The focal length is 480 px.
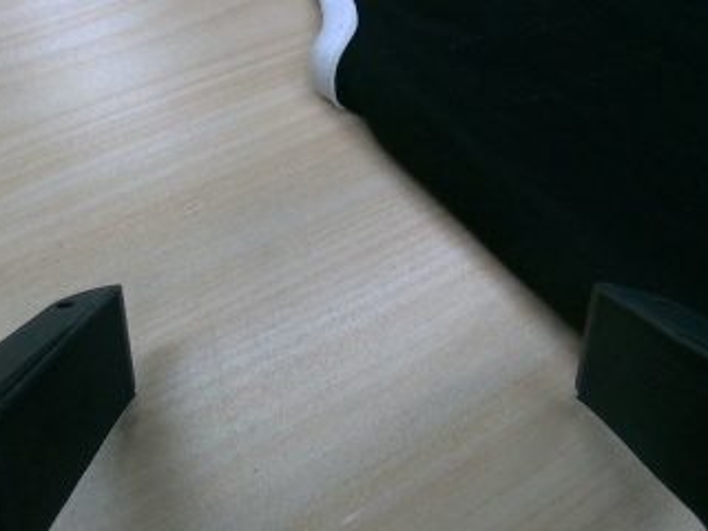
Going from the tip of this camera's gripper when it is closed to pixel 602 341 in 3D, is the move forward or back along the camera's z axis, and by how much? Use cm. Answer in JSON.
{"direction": "back", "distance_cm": 2.9}

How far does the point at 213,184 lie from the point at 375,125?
0.049m

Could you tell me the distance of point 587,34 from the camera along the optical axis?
167mm

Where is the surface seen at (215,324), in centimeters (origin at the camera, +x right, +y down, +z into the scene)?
(-3.2, 1.3, 10.8)

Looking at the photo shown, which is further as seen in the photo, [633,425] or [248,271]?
[248,271]

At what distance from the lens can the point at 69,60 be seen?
0.471 ft

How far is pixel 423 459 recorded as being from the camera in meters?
0.099

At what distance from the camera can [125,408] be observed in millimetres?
91

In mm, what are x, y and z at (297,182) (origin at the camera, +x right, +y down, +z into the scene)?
(-16, -22, 129)

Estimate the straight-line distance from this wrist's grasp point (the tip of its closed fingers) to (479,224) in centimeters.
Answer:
3.3

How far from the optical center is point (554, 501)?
98 mm

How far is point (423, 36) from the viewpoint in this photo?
6.24 inches

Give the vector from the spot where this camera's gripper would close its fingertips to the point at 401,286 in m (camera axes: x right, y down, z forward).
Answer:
(0.010, -0.001, 0.004)

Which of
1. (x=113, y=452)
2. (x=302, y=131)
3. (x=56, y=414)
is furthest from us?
(x=302, y=131)

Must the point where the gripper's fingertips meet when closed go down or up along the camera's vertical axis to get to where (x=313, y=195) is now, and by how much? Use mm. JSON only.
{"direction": "up", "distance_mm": 25}

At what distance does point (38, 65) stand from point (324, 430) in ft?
0.462

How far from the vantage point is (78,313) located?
70mm

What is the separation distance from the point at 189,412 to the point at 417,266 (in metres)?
0.063

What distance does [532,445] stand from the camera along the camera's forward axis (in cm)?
10.3

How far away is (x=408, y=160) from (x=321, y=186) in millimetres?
26

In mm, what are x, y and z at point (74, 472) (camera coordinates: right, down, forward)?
(-41, 30, 66)

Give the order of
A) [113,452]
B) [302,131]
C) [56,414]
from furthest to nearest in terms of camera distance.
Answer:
[302,131], [113,452], [56,414]

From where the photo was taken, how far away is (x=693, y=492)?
0.233 feet

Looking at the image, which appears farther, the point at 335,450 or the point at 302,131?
the point at 302,131

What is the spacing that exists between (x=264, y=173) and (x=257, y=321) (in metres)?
0.043

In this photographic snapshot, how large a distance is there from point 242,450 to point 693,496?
75 millimetres
